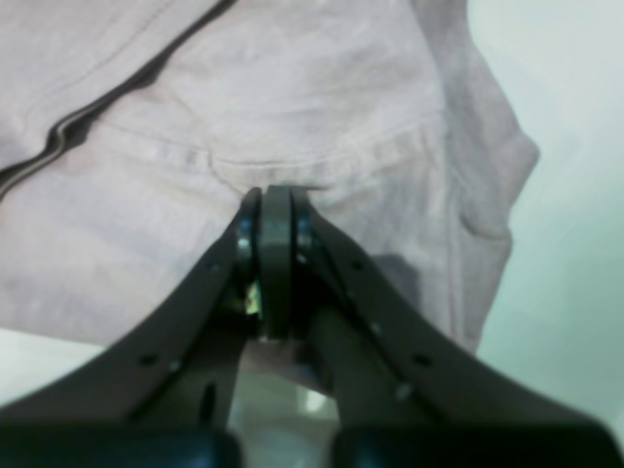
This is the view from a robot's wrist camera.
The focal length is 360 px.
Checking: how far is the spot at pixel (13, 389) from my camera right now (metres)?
0.13 metres.
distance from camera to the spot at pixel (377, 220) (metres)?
0.12 metres.
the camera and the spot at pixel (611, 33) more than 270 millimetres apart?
Nope.
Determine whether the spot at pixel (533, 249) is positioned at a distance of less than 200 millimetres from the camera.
Yep.
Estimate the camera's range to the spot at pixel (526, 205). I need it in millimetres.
115 millimetres.
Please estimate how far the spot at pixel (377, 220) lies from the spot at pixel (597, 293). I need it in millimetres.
78 millimetres.
